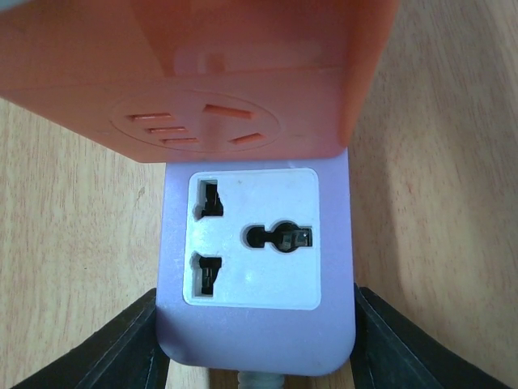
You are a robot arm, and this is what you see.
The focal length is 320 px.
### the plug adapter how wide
0.048 metres

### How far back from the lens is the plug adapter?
0.074 metres

